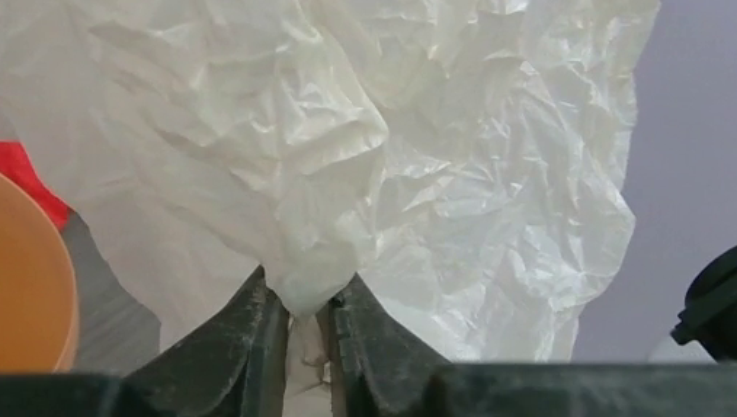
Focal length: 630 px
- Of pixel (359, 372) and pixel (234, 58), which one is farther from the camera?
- Pixel (234, 58)
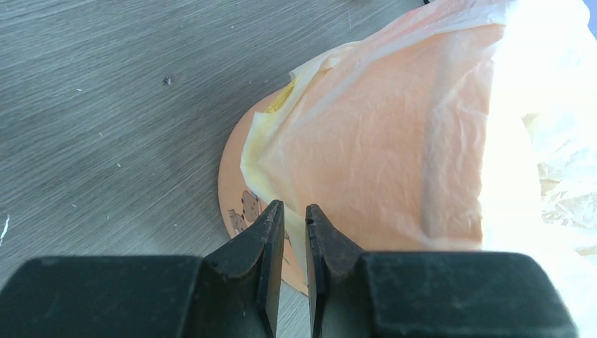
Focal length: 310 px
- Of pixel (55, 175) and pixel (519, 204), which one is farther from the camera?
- Pixel (55, 175)
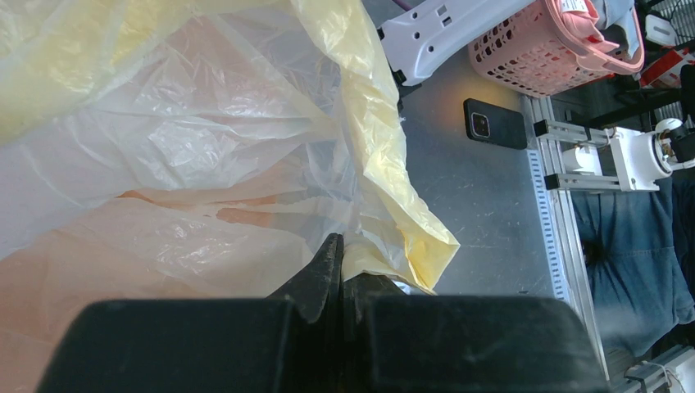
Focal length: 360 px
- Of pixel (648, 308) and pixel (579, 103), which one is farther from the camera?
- Pixel (579, 103)
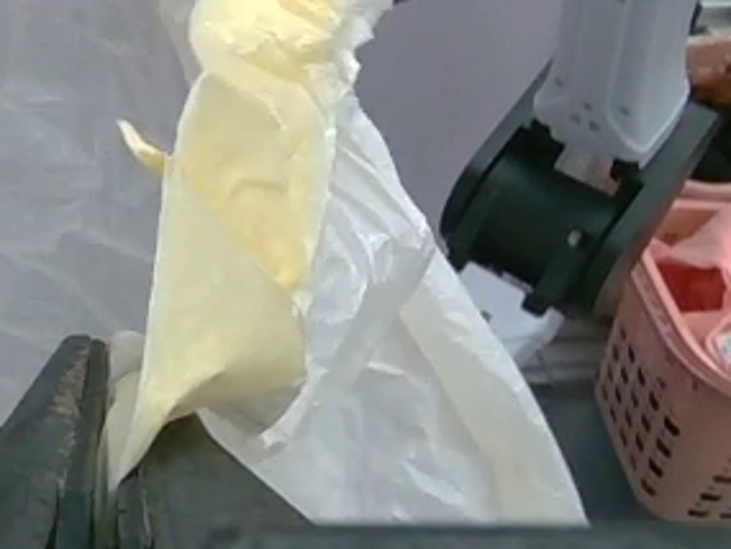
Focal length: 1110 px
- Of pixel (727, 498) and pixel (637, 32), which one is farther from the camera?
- Pixel (727, 498)
